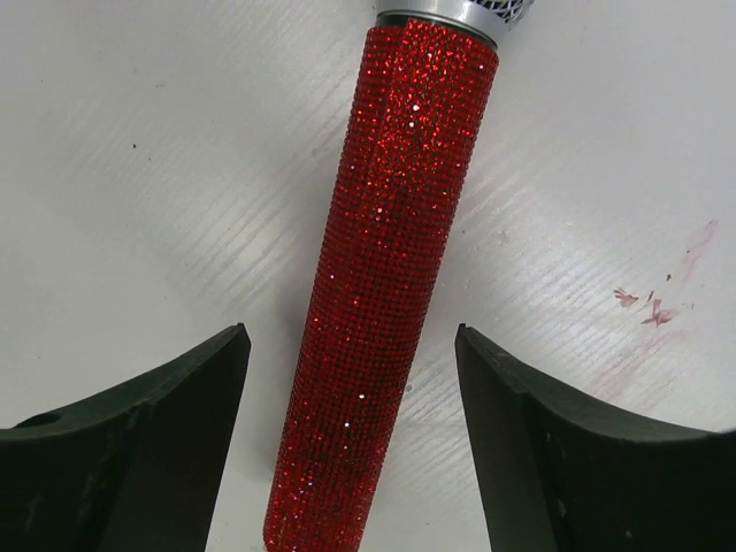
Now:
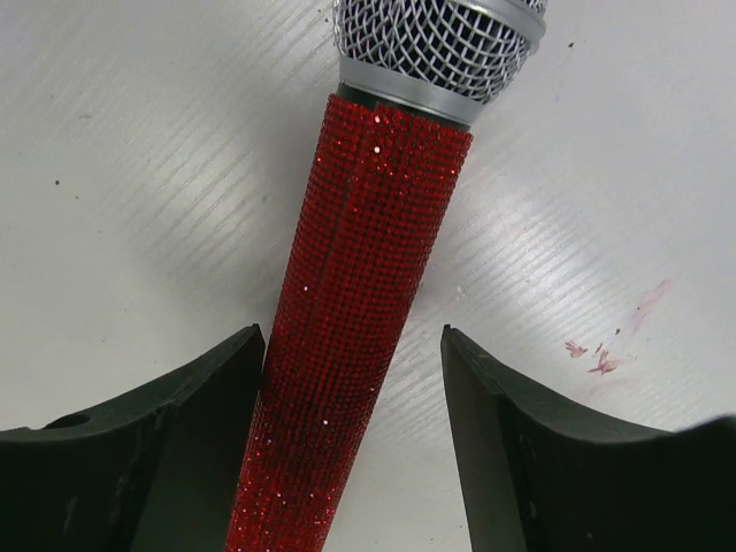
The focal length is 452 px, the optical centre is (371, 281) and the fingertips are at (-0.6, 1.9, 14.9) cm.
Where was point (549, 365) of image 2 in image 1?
[599, 315]
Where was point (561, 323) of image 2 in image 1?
[607, 270]
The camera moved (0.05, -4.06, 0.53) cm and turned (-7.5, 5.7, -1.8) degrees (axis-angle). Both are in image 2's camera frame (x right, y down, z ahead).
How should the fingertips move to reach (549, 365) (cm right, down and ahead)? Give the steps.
Same point in image 1: (599, 315)
Lens distortion: small
Without the rotation = (599, 315) rotated by (7.5, -5.7, 1.8) degrees = (544, 262)
Disparity in y = 262 - 365 = -103 px
Pixels from centre = 262 - 281 = -19 px
Depth = (focal length * move down - pixels from centre * move ahead) / disparity = (452 * (-4.06) - (-19) * 0.53) / (-103) = (-1835.12 - (-10.07)) / (-103) = -1825.05 / (-103) = 17.7 cm
Right of the camera = (x - centre x) * depth / focal length = (549 - 371) * 17.7 / 452 = 7.0 cm
Down from the camera = (y - centre y) * depth / focal length = (365 - 281) * 17.7 / 452 = 3.3 cm
From the fingertips = (right, down, depth) - fingertips = (7.0, 3.3, 17.7) - (-0.6, 1.9, 14.9) = (7.6, 1.4, 2.8) cm
Would closing now pinch that exact spot? no
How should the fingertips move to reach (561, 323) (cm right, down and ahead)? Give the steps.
Same point in image 1: (607, 270)
Lens distortion: small
Without the rotation = (607, 270) rotated by (7.5, -5.7, 1.8) degrees = (556, 219)
Disparity in y = 219 - 323 = -104 px
Pixels from centre = 219 - 281 = -62 px
Depth = (focal length * move down - pixels from centre * move ahead) / disparity = (452 * (-4.06) - (-62) * 0.53) / (-104) = (-1835.12 - (-32.86)) / (-104) = -1802.26 / (-104) = 17.3 cm
Right of the camera = (x - centre x) * depth / focal length = (561 - 371) * 17.3 / 452 = 7.3 cm
Down from the camera = (y - centre y) * depth / focal length = (323 - 281) * 17.3 / 452 = 1.6 cm
From the fingertips = (right, down, depth) - fingertips = (7.3, 1.6, 17.3) - (-0.6, 1.9, 14.9) = (7.9, -0.3, 2.4) cm
Would closing now pinch that exact spot? no
